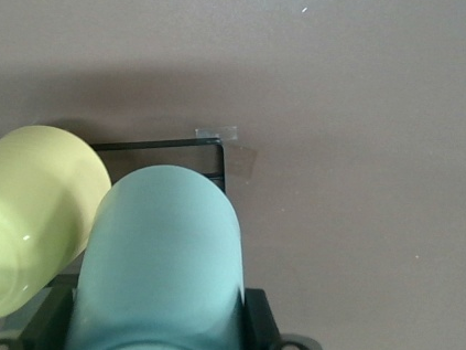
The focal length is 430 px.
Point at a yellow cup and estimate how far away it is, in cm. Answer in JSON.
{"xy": [0, 220], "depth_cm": 15.8}
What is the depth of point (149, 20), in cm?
29.2
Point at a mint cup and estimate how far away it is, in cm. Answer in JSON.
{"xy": [154, 262], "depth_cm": 13.9}
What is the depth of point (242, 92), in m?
0.307
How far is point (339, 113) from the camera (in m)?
0.312
